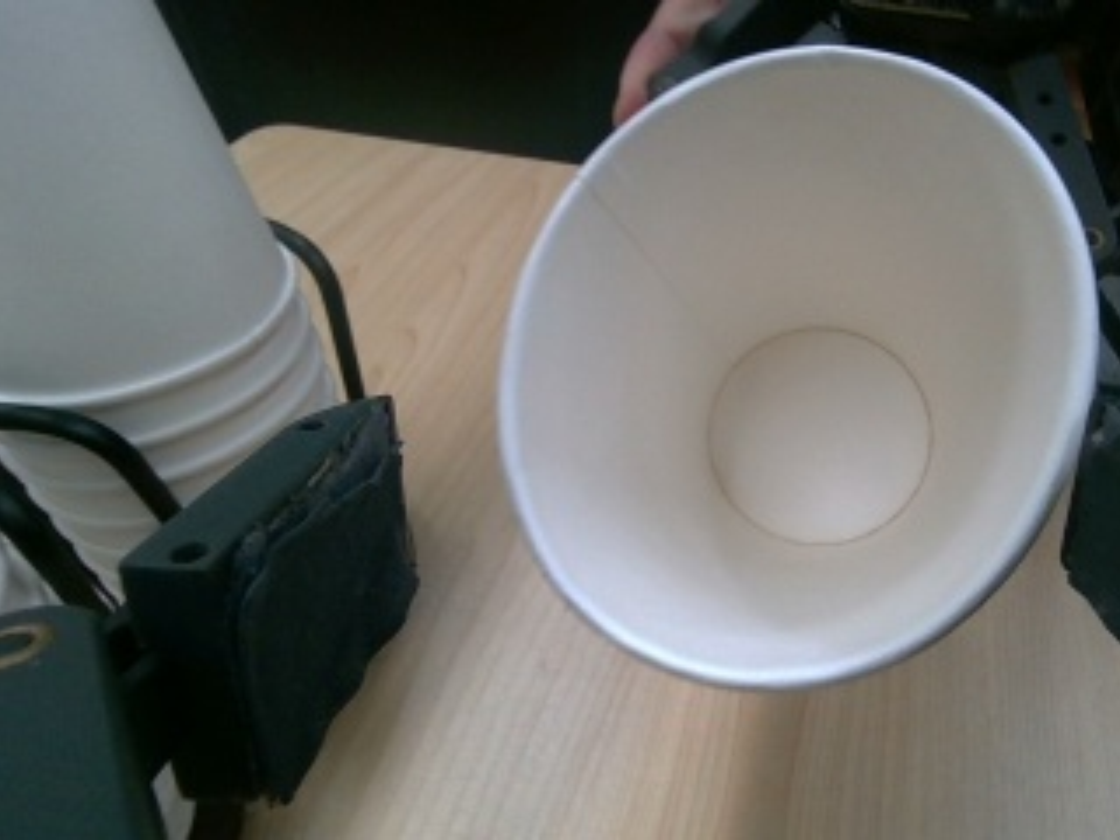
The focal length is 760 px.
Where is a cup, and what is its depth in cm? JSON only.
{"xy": [799, 376], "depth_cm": 15.9}
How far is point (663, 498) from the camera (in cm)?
14.4
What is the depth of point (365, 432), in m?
0.086
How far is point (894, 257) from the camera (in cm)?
13.3
